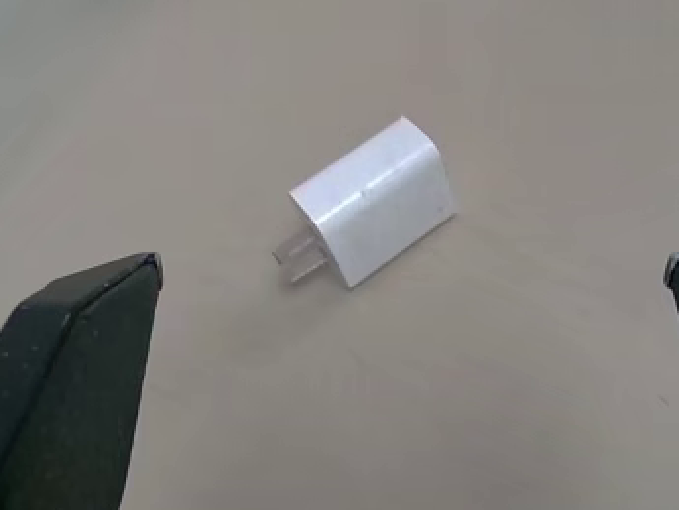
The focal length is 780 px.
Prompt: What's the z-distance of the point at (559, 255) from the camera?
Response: 22.8 centimetres.

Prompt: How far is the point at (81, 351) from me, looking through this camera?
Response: Depth: 7.4 centimetres.

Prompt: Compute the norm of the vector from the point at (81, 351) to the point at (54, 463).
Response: Approximately 1.1 centimetres.

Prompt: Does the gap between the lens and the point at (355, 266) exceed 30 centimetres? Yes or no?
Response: No

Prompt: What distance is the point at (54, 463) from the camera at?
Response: Looks like 6.7 centimetres.

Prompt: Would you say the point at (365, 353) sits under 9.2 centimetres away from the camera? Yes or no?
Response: No

